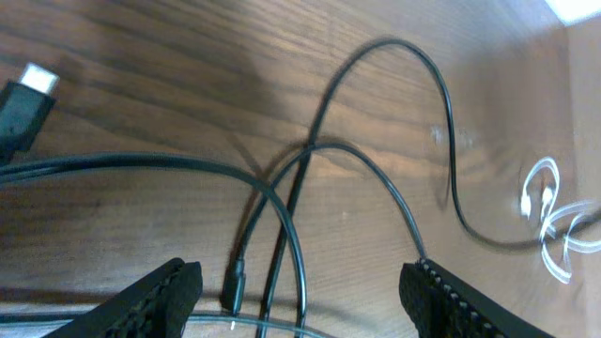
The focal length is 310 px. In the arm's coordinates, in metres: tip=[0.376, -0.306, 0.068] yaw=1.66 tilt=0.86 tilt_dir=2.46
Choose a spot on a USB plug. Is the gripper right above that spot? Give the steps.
USB plug: pixel (25, 99)
Going straight down, the gripper lands at: (206, 249)
Offset right in the image: about -0.074 m
Offset up in the image: about 0.060 m
Image right, in the arm's axes = (cos(yaw), sin(yaw)) = (cos(1.66), sin(1.66)) = (-0.089, 0.996)
Image up, in the arm's axes = (-sin(yaw), cos(yaw)) = (-0.996, -0.089)
Move = offset right * image right + offset up * image up = -0.074 * (-0.089, 0.996) + 0.060 * (-0.996, -0.089) = (-0.053, -0.079) m
Goal = tip + move = (0.376, -0.306) + (-0.053, -0.079) = (0.323, -0.385) m
Distance to move = sqrt((-0.053)^2 + (-0.079)^2) = 0.095 m
Lined up (within 0.02 m)? 0.095 >= 0.02, so no
